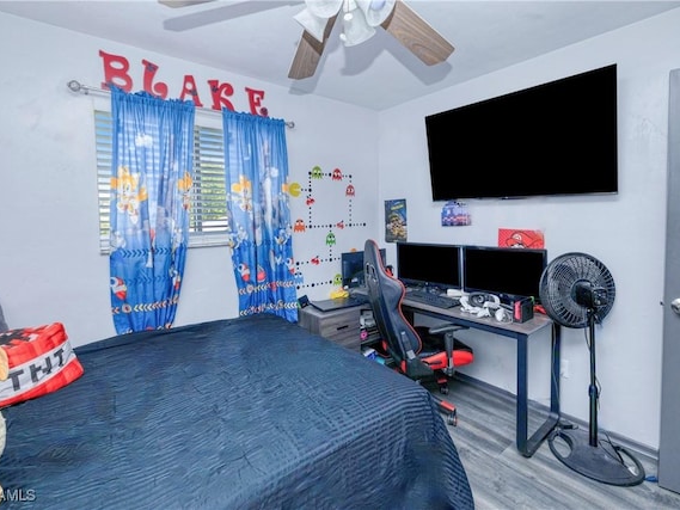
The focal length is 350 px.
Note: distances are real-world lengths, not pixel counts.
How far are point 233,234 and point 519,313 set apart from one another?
80.4 inches

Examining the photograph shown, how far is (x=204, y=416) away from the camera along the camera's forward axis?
129 cm

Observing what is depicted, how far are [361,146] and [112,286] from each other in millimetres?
2464

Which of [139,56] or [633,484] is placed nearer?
[633,484]

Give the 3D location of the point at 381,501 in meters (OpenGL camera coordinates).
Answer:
(0.15, -0.87, -1.22)

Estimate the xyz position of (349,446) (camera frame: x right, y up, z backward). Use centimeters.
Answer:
(3, -64, -116)

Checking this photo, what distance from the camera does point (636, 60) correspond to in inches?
80.5

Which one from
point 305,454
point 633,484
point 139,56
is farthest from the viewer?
point 139,56

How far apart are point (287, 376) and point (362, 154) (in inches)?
99.4

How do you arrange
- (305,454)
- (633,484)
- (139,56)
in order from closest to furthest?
(305,454), (633,484), (139,56)

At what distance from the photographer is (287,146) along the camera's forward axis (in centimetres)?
293

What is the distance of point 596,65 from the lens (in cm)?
219

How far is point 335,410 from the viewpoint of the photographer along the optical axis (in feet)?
4.22

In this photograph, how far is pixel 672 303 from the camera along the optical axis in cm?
182

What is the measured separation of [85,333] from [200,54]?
1961 millimetres

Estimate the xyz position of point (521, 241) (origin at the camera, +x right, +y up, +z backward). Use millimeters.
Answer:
(1342, 97, -2578)

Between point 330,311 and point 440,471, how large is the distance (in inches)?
61.4

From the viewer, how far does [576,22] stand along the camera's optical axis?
2020 mm

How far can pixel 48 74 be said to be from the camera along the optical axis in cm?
196

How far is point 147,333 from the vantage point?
83.1 inches

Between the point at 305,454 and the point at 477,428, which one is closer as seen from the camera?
the point at 305,454

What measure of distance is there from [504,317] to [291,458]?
172 centimetres

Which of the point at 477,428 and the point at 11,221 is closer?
the point at 11,221
